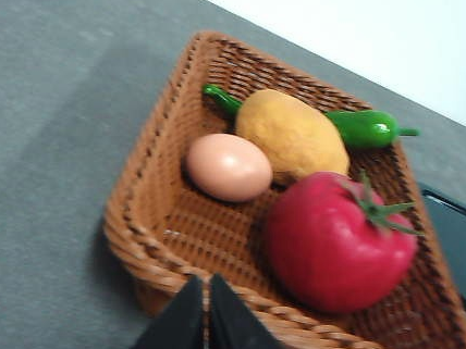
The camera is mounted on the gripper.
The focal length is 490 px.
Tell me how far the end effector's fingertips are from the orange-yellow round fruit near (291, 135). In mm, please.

235

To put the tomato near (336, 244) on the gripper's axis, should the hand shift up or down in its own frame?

down

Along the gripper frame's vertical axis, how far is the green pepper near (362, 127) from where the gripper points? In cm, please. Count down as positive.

3.6

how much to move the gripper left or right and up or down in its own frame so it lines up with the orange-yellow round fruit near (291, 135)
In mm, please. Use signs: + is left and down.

(-58, 26)

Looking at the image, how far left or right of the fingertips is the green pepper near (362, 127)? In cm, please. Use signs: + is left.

-12.4

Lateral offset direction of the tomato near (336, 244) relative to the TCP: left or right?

right

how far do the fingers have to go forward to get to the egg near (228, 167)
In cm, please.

18.6

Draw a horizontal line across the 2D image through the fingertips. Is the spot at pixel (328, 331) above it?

No.

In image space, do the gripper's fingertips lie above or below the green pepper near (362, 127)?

Below.

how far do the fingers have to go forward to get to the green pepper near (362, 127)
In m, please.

0.280

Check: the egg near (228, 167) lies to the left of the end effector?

No.

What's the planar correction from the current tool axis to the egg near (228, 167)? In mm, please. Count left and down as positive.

(-13, 36)

